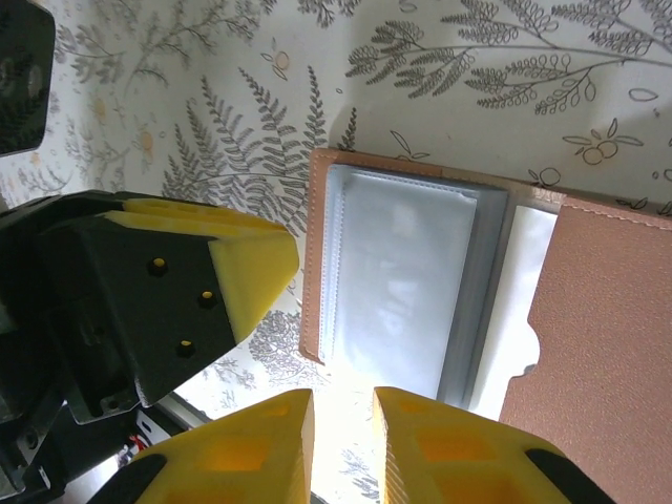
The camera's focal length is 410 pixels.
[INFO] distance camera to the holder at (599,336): 12.2 centimetres.
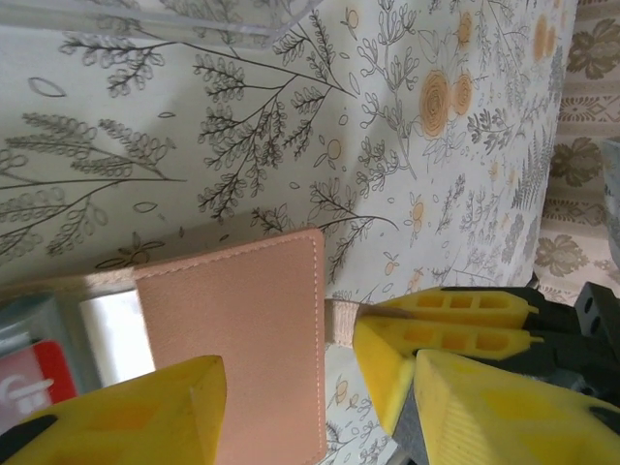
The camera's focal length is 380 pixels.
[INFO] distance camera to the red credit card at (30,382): 9.1 centimetres.
